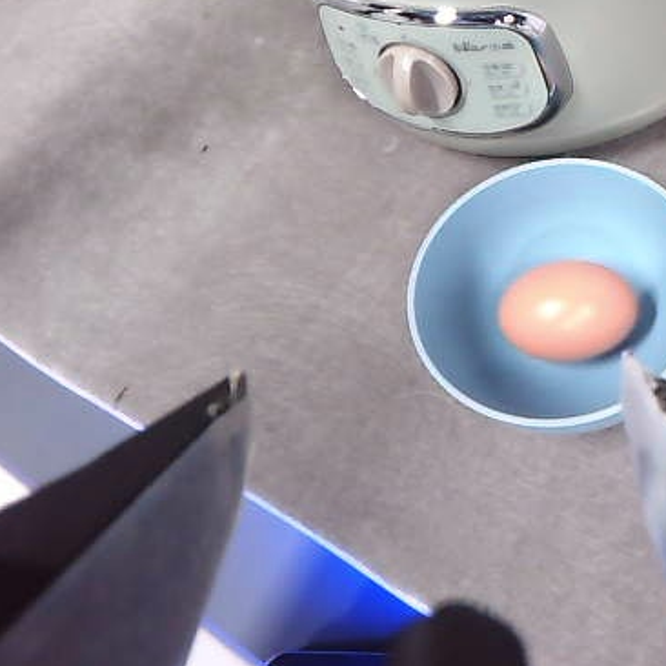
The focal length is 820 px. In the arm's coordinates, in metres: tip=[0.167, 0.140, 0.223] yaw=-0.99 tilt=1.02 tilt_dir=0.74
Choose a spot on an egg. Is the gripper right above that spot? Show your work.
Egg: at (568, 310)
Spot straight below the gripper: (581, 640)
Offset right in the image ≈ 0.010 m
Offset up in the image ≈ 0.114 m
Image right, in the arm's axes = (cos(yaw), sin(yaw)) = (cos(-0.99), sin(-0.99)) = (0.549, -0.836)
Image up, in the arm's axes = (-sin(yaw), cos(yaw)) = (0.836, 0.549)
Move = offset right * image right + offset up * image up = 0.010 * (0.549, -0.836) + 0.114 * (0.836, 0.549) = (0.101, 0.054) m
Goal = tip + move = (0.167, 0.140) + (0.101, 0.054) = (0.268, 0.194) m
Length of the move = sqrt(0.101^2 + 0.054^2) = 0.115 m
Lined up (within 0.02 m)? 0.115 >= 0.02, so no
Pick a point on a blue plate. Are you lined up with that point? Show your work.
Blue plate: at (552, 210)
Spot straight below the gripper: (581, 640)
Offset right in the image ≈ 0.007 m (measured in the arm's xy plane; from this camera angle, the point appears left of the landing spot)
Offset up in the image ≈ 0.170 m
Image right, in the arm's axes = (cos(yaw), sin(yaw)) = (cos(-0.99), sin(-0.99)) = (0.549, -0.836)
Image up, in the arm's axes = (-sin(yaw), cos(yaw)) = (0.836, 0.549)
Move = offset right * image right + offset up * image up = 0.007 * (0.549, -0.836) + 0.170 * (0.836, 0.549) = (0.146, 0.087) m
Goal = tip + move = (0.167, 0.140) + (0.146, 0.087) = (0.313, 0.227) m
Length of the move = sqrt(0.146^2 + 0.087^2) = 0.170 m
Lined up (within 0.02 m)? 0.170 >= 0.02, so no
